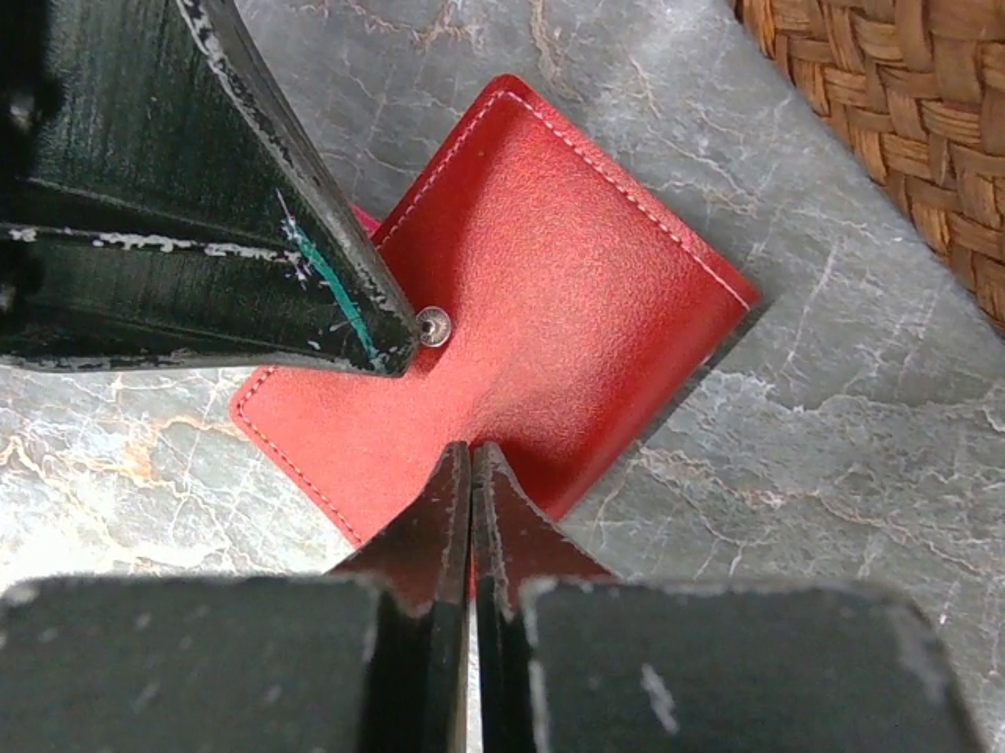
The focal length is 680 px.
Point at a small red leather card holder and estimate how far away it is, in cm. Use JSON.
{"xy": [592, 298], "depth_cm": 14.2}
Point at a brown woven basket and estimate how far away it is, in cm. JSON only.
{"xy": [980, 94], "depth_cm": 9.4}
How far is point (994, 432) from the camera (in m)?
0.136
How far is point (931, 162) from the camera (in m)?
0.115
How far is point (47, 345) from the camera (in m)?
0.109
